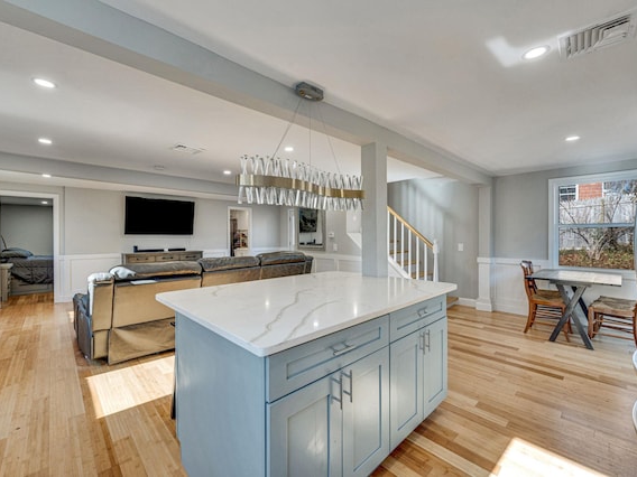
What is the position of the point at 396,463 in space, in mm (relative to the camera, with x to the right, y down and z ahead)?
(451, 1306, 1743)

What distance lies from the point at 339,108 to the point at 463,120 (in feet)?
3.95

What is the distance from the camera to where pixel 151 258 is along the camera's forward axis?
6291mm

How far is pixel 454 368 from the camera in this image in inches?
116

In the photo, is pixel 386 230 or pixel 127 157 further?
pixel 127 157

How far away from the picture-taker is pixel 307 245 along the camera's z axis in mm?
7287

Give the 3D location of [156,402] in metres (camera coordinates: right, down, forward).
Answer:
(-1.26, 1.28, 2.32)

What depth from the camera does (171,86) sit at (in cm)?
220

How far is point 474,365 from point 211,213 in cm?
624

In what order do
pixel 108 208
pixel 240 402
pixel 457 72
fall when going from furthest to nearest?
1. pixel 108 208
2. pixel 457 72
3. pixel 240 402

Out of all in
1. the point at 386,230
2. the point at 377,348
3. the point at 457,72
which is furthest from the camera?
the point at 386,230

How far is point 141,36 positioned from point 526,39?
6.47 ft

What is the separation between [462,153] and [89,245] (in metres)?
6.78

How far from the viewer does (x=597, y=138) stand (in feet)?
10.6

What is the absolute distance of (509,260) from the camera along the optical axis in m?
4.99

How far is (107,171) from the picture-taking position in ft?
15.4

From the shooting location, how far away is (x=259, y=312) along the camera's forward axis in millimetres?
1505

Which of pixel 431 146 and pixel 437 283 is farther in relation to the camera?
pixel 431 146

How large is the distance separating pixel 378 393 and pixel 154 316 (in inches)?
99.1

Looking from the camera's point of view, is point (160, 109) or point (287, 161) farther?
point (160, 109)

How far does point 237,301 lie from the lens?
68.7 inches

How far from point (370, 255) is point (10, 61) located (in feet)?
9.40

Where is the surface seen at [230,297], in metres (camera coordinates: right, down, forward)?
(-0.55, 0.37, 1.86)
